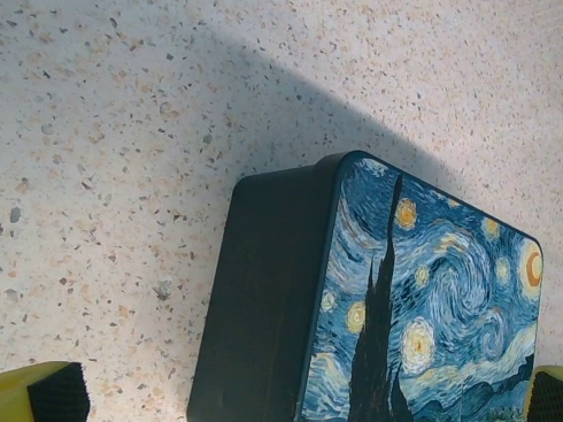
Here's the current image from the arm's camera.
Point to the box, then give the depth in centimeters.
(388,327), 17.1 centimeters

